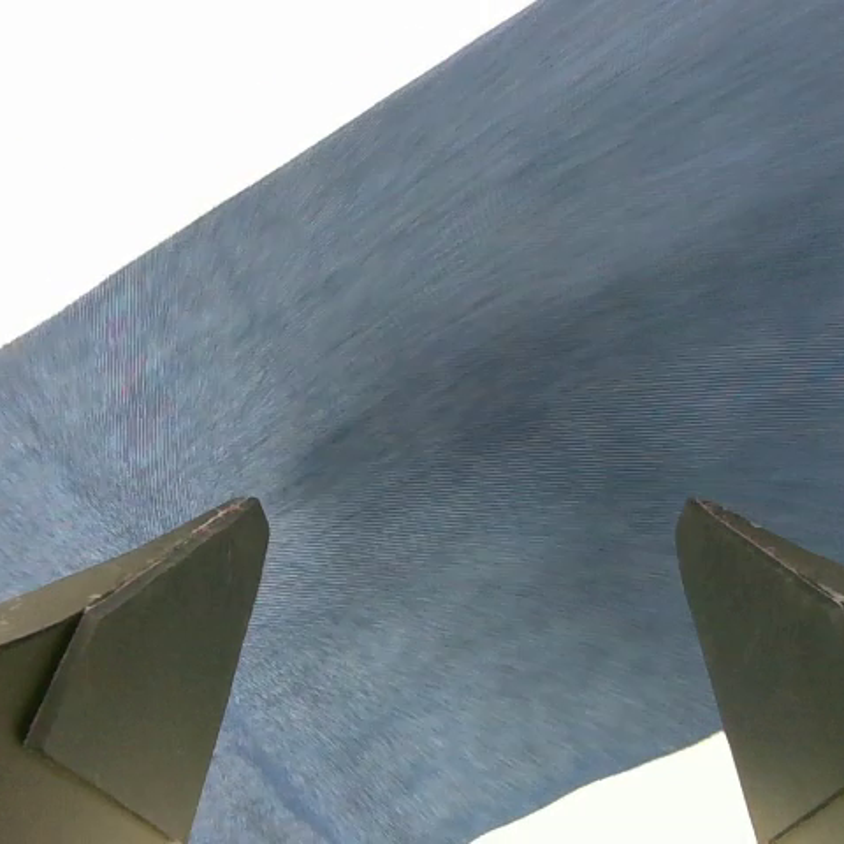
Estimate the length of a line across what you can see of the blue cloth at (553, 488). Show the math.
Physical span ≈ 18.2 cm
Opposite edges: (372, 111), (678, 748)
Span in pixels = sqrt((678 - 372)^2 + (748 - 111)^2) = 707 px
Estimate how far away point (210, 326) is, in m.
0.17
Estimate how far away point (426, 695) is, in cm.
19.3
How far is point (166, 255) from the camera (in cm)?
16.5
